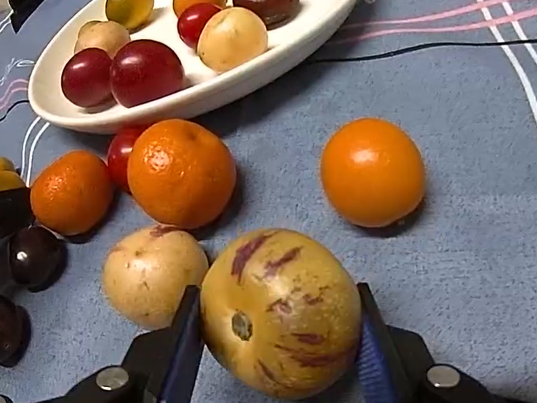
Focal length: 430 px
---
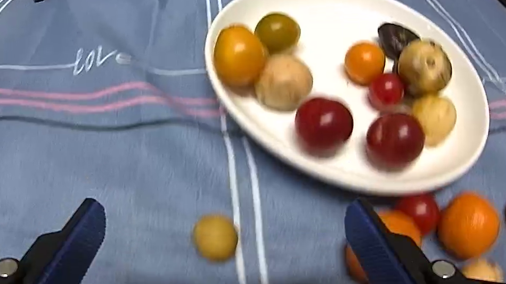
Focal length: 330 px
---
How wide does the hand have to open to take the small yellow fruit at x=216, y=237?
25 mm
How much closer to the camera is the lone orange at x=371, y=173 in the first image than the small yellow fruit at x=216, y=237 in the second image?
28 mm
